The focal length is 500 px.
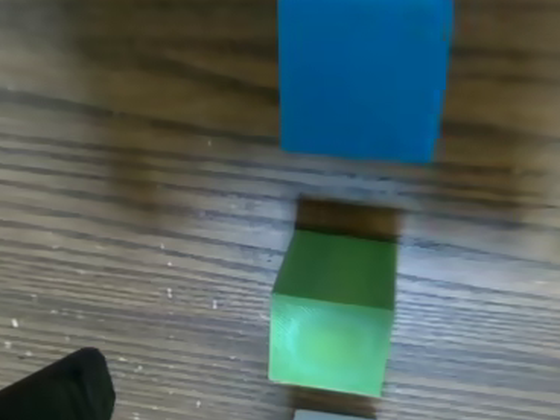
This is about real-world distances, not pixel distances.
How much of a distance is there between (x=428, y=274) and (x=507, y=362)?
0.122 feet

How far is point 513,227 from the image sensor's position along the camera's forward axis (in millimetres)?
111

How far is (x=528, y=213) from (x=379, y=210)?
35 millimetres

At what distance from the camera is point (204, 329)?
5.77 inches

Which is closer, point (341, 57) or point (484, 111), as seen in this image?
point (341, 57)

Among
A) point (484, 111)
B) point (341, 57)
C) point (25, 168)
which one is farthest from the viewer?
point (25, 168)

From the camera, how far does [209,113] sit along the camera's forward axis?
0.115m

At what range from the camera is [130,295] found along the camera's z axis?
14.6 cm

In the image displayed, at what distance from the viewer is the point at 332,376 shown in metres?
0.108

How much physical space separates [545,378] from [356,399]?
0.055 m

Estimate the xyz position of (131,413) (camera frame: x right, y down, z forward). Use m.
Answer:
(-0.049, 0.068, 0.172)

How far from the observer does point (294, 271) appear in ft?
0.360

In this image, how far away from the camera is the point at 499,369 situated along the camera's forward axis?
0.132 metres

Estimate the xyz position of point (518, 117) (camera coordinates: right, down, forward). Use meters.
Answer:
(0.051, -0.020, 0.100)

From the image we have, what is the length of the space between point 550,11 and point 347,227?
6.3 centimetres

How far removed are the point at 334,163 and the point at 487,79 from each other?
38 mm

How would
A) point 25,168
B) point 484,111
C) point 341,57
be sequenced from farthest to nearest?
point 25,168, point 484,111, point 341,57

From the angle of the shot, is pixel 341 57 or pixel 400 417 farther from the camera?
pixel 400 417

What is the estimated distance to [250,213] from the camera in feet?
0.409

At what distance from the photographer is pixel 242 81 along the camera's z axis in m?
0.110

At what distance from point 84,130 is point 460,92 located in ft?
0.282

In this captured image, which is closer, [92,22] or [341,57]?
[341,57]

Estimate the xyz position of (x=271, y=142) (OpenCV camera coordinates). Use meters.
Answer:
(-0.001, -0.015, 0.115)
